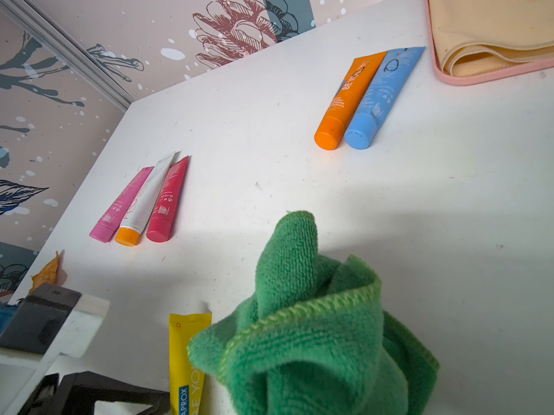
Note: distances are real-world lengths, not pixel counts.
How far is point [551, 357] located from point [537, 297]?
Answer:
30 mm.
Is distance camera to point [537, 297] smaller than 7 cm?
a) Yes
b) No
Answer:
b
